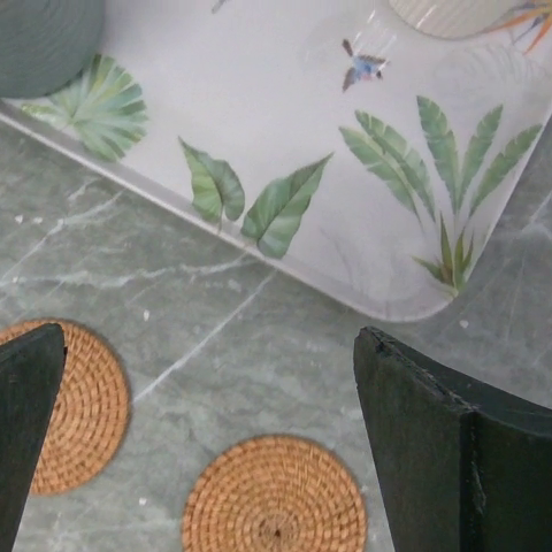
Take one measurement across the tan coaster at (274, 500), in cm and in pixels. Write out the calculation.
True size ~ 9.8 cm
Edges: (191, 493), (359, 493)
Size in the image = 359 - 191 = 168 px
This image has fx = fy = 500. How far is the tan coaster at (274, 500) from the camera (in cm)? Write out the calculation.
Distance = focal length * true size / size in the image = 500 * 9.8 / 168 = 29.2 cm
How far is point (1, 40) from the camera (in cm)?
22.4
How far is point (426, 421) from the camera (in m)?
0.095
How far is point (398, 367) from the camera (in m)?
0.110
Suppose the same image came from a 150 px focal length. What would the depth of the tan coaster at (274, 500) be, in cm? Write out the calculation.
Distance = focal length * true size / size in the image = 150 * 9.8 / 168 = 8.8 cm
